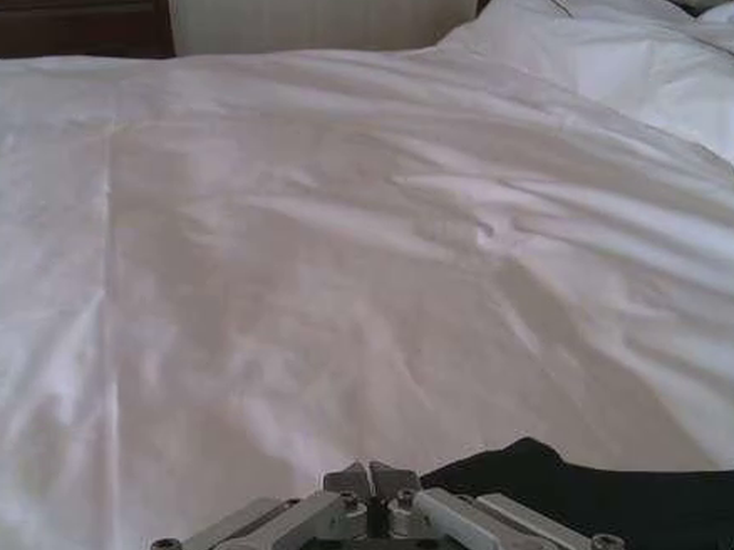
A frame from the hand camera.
### Please tell me the depth of the spot at (46, 76) as seen from the camera. In millimeters, please. Digits only.
1080

### The spot at (584, 238) further away than the black fabric at (729, 507)? Reply YES or NO.
YES

### The spot at (118, 83) is how far from the camera? In millimeters, please. Digits only.
1087

### The spot at (138, 103) and the spot at (714, 453): distance? In millimeters, please. Digits only.
882

